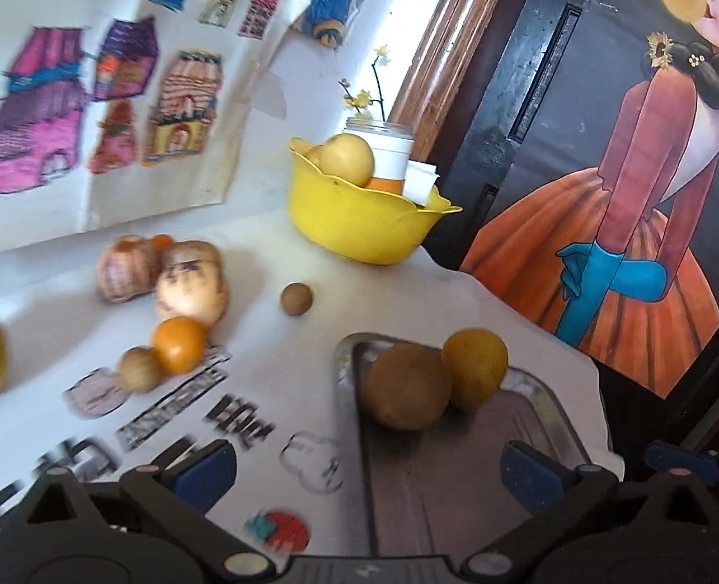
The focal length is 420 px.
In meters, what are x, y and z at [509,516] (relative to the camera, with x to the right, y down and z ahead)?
(0.096, 0.139, 0.222)

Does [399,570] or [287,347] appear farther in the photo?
[287,347]

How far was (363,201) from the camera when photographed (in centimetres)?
40.9

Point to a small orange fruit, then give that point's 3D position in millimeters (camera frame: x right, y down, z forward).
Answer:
(179,343), at (-104, 28, 222)

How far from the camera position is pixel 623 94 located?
60.5 cm

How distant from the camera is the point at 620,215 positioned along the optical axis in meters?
0.68

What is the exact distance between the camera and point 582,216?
2.331ft

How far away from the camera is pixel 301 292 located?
337mm

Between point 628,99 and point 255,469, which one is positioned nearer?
point 255,469

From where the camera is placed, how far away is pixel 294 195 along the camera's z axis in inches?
18.50

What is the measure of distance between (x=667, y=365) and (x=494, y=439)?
29.33 inches

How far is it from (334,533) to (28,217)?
27.8cm

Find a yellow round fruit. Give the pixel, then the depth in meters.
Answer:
(347, 159), 0.390 meters

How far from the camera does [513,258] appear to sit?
784 mm

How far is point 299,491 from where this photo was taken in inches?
7.66

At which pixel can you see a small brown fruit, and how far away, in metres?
(140,369), 0.201 metres

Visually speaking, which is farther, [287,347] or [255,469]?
[287,347]

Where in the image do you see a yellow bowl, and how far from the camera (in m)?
[358, 224], 0.431 m

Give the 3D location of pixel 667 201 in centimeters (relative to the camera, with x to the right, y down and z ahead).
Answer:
(59.9, -20.0, 63.8)

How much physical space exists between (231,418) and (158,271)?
0.12 meters

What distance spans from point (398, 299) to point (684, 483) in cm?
37.9
